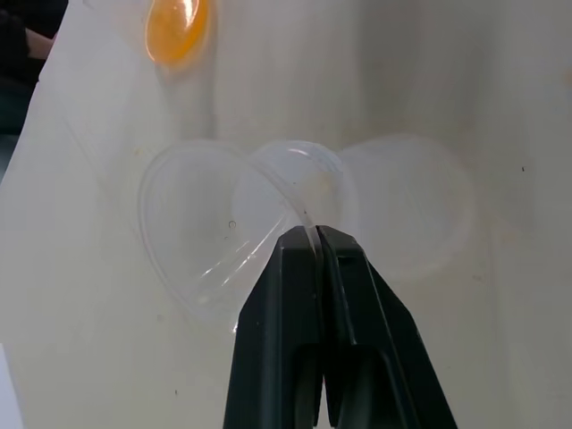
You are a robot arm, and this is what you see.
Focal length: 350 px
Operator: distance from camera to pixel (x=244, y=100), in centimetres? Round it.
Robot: About 26 cm.
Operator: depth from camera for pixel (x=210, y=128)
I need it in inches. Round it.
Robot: 11 in or so.
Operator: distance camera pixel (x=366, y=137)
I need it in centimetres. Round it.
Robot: Around 20 cm.
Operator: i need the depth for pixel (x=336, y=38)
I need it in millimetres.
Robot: Somewhere near 222 mm.
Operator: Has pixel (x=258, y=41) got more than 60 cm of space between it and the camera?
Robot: Nope.
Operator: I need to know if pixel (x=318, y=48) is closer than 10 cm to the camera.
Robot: Nope.
